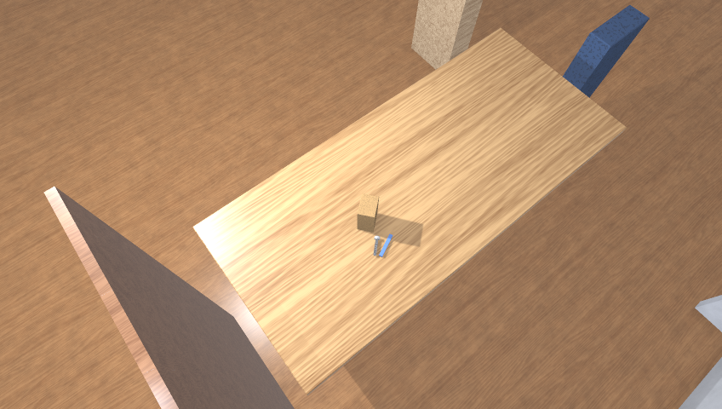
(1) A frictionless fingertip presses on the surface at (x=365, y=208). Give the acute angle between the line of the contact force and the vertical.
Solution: 0°
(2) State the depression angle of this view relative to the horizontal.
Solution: 65°
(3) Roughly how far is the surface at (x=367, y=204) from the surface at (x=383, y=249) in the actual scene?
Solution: 13.4cm
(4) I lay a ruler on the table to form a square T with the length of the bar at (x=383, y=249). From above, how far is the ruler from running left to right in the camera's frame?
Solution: 25°
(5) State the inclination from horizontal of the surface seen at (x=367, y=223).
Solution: 90°
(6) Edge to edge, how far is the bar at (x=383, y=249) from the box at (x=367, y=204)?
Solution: 4.1cm
